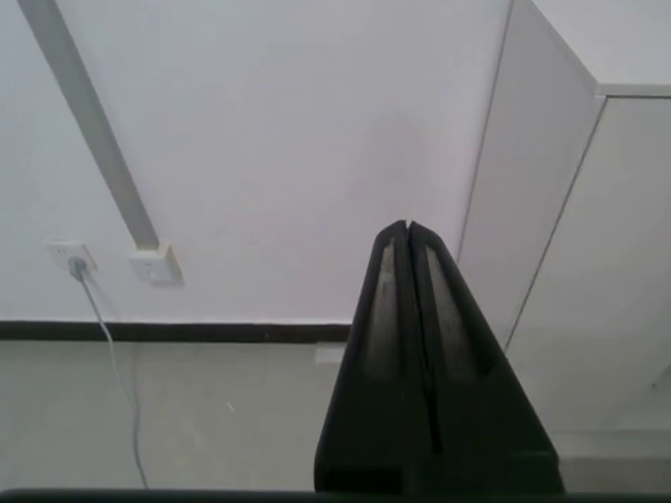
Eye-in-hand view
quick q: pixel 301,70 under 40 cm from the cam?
No
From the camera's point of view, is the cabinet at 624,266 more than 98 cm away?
No
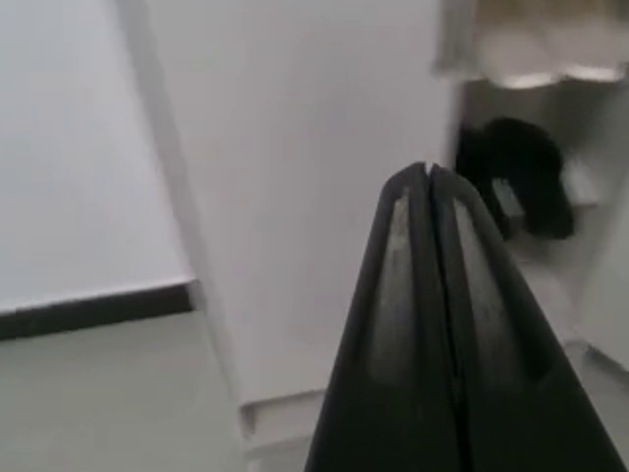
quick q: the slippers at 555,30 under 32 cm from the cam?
No
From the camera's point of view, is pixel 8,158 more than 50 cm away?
Yes
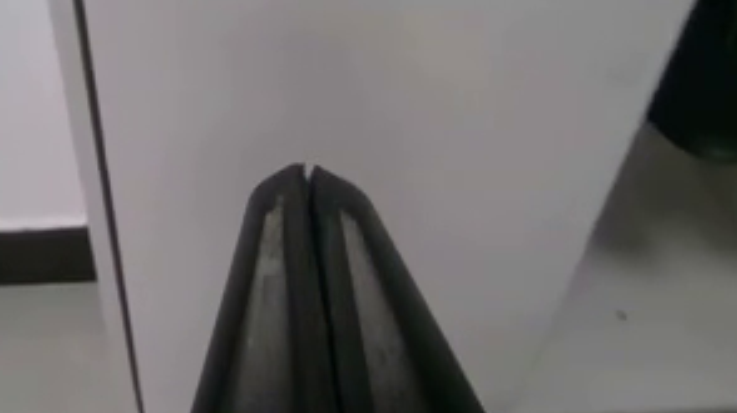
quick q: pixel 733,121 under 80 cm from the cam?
Yes
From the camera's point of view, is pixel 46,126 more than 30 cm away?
Yes
